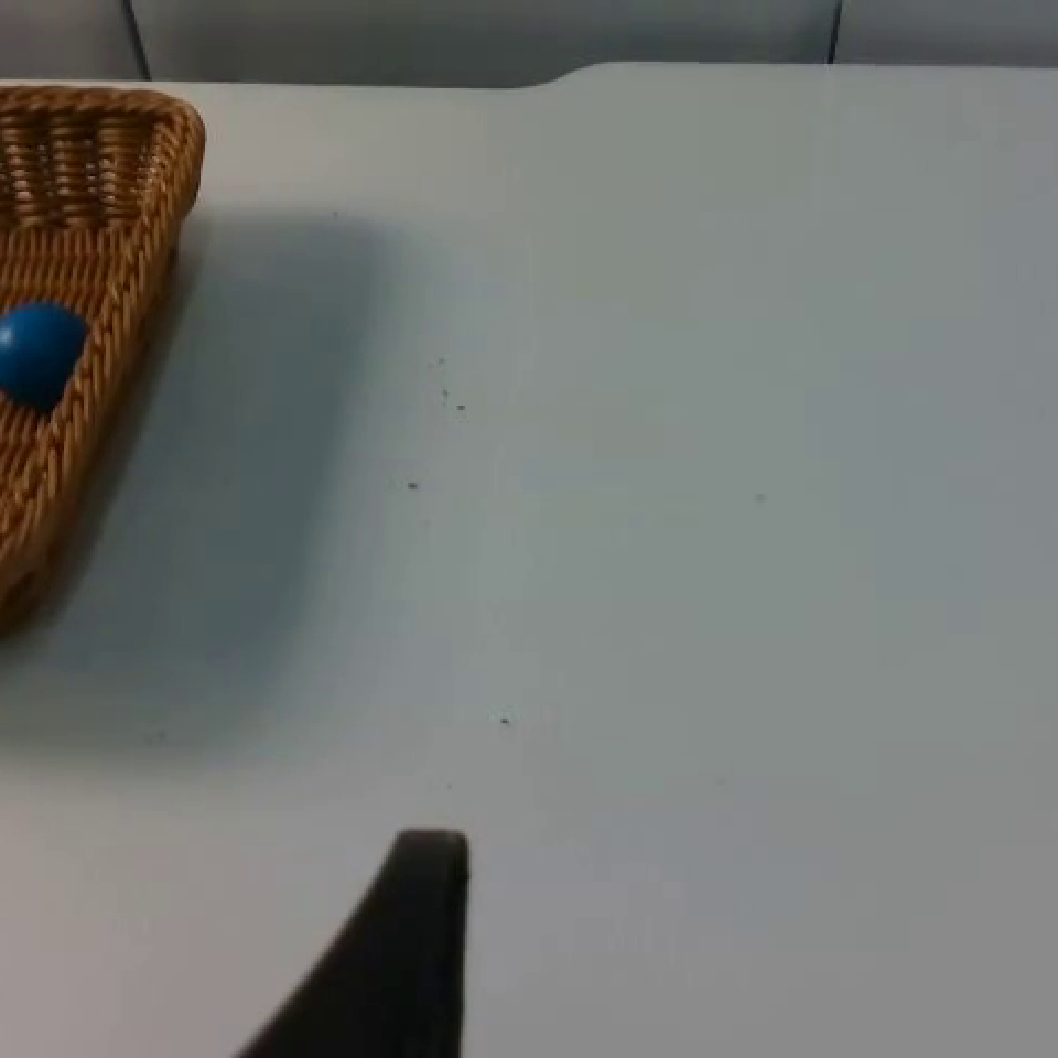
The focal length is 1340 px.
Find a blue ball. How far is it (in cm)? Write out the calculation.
Location: (34, 342)
Edge pixels: (10, 397), (52, 303)
Span in the image = sqrt((52 - 10)**2 + (397 - 303)**2) = 103 px
Real span ~ 4.1 cm
Distance = focal length * real span / span in the image = 1340 * 4.1 / 103 = 53.3 cm
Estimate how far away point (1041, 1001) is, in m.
0.389
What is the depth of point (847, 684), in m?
0.464
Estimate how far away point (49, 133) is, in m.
0.615
